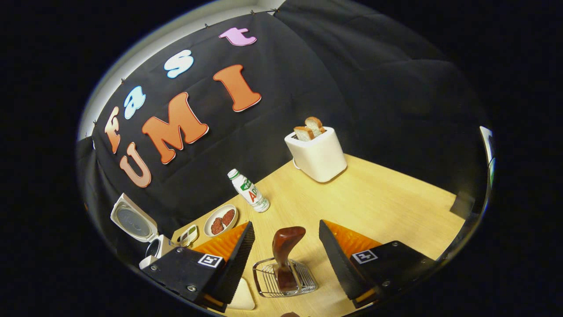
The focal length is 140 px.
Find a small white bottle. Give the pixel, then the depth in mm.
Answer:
[249,191], 424 mm

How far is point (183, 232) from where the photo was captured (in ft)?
1.882

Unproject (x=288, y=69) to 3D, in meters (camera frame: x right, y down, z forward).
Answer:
(0.029, -0.564, 0.608)

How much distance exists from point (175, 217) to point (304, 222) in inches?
36.41

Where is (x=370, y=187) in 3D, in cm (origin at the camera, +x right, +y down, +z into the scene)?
(23.1, 7.8, 31.2)

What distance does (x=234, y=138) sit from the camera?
0.662 metres

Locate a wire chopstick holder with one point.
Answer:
(303,281)

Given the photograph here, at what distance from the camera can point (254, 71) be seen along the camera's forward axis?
576 mm

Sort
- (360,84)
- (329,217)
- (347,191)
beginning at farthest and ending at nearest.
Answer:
(360,84) → (347,191) → (329,217)

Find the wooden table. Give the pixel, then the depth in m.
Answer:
[374, 198], 0.276 m

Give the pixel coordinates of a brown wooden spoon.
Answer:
(286,246)

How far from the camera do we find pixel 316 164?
38.7 centimetres

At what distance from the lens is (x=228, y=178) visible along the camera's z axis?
71.8 cm

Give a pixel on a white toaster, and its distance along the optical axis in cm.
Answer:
[316, 152], 36.6 cm

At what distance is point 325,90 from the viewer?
2.271 ft

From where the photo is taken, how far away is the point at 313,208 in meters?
0.361

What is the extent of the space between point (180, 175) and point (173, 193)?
0.168m

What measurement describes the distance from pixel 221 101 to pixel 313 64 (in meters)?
0.572

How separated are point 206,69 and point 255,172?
0.712 m

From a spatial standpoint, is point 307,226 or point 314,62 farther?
point 314,62

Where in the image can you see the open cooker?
(134, 224)

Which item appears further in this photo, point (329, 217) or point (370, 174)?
point (370, 174)

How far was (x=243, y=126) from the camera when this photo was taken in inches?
25.83
